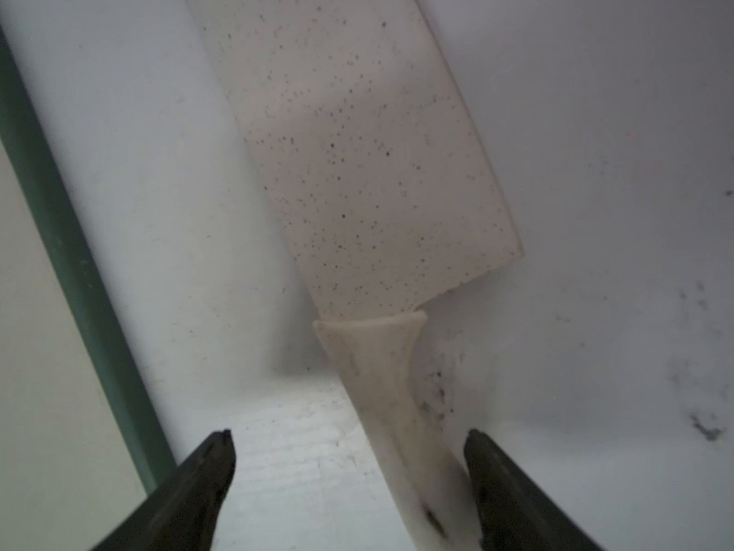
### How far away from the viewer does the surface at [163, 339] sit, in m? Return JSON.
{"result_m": 0.113}

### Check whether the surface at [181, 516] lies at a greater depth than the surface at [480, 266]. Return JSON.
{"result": false}

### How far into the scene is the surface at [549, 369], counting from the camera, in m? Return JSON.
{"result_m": 0.108}

